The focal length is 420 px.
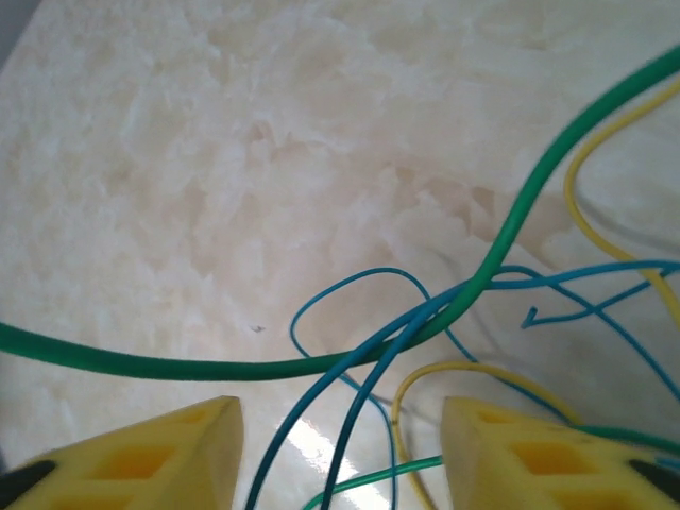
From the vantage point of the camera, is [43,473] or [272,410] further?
[272,410]

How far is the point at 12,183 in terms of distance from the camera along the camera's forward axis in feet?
1.160

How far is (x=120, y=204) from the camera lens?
0.278 meters

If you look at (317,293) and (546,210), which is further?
(317,293)

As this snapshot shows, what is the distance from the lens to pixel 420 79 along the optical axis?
0.645 ft

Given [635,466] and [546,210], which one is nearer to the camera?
[635,466]

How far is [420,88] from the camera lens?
19.5 cm

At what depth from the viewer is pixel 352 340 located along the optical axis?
0.181 meters

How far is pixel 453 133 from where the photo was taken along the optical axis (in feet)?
0.599

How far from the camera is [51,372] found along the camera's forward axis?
267 millimetres

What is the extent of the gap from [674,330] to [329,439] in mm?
130

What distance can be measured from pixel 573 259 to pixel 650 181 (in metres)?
0.037

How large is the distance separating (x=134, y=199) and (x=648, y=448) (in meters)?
0.288

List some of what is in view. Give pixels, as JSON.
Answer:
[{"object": "tangled cables", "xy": [266, 369]}]

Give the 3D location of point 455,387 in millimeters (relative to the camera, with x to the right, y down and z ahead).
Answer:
(43, 48, 158)

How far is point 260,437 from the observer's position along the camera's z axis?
0.189 m

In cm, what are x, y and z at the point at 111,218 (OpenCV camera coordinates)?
(-15.4, -2.8, 27.9)

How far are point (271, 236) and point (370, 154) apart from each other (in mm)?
64
